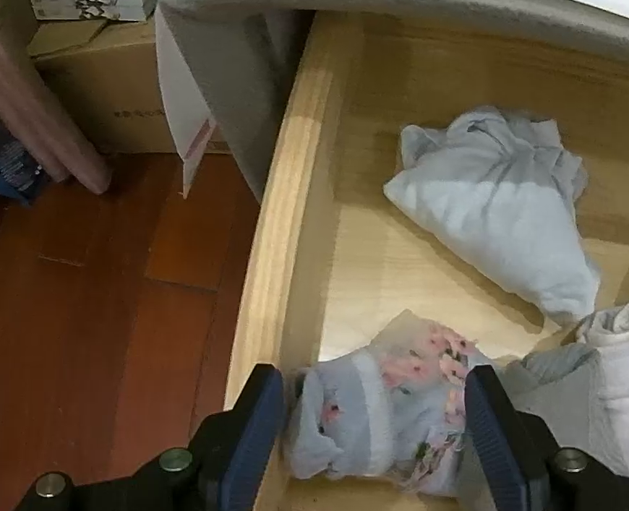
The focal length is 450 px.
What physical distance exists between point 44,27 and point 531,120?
0.582m

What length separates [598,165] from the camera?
0.219 meters

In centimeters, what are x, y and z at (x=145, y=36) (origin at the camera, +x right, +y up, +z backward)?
(-19.0, 23.4, -41.7)

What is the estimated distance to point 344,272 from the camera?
0.218 metres

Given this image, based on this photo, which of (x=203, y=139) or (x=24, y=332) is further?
(x=24, y=332)

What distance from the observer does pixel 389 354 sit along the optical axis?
0.577 ft

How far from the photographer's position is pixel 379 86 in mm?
249

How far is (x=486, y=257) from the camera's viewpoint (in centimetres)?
18.3

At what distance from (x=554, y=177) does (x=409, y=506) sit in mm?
165

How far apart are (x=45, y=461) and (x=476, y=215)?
0.664m

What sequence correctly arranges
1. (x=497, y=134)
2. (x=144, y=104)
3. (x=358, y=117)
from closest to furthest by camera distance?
1. (x=497, y=134)
2. (x=358, y=117)
3. (x=144, y=104)

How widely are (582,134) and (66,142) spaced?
1.796 ft

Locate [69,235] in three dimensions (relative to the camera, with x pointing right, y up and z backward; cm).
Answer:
(-38.8, 3.1, -62.5)

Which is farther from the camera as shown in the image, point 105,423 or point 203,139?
point 105,423

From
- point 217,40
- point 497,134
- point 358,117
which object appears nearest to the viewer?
point 217,40

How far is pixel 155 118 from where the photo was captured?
0.546m

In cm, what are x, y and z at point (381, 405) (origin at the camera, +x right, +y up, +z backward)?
(2.4, -5.7, -16.0)

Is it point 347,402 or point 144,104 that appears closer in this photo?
point 347,402

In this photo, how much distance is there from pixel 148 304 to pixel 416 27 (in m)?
0.483

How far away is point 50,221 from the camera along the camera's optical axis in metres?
0.639

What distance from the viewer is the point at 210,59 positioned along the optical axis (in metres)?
0.144

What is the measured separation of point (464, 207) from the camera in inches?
7.25

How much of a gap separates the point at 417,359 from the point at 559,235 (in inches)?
3.17
